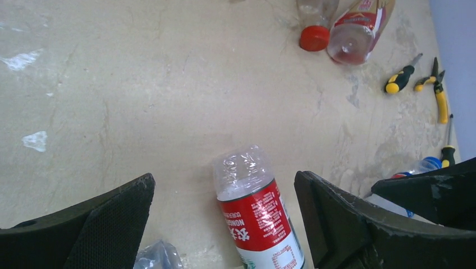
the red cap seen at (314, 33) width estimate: 4.0 cm
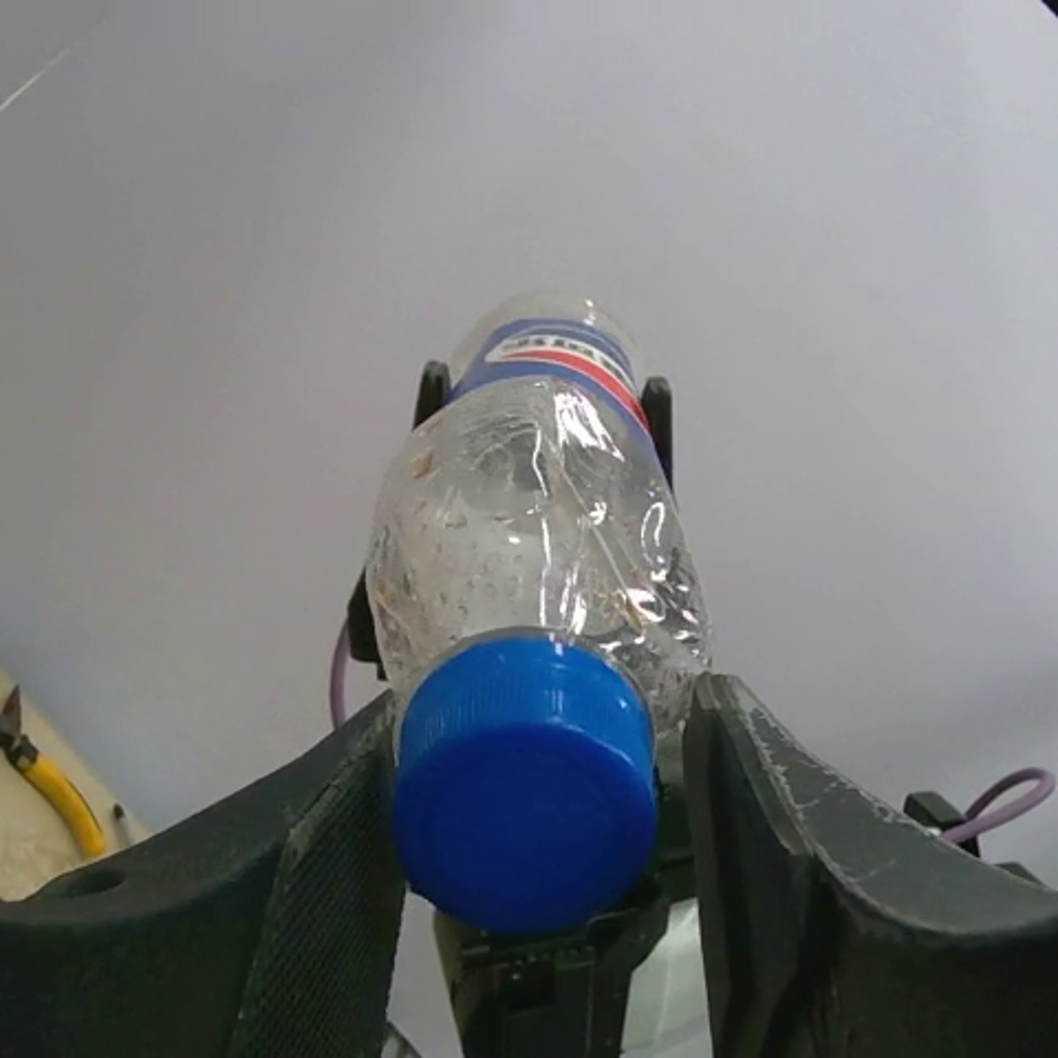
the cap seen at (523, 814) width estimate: 3.1 cm
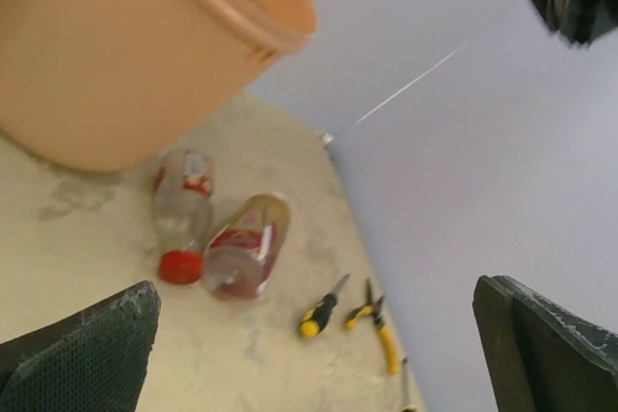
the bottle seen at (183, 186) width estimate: 5.7 cm
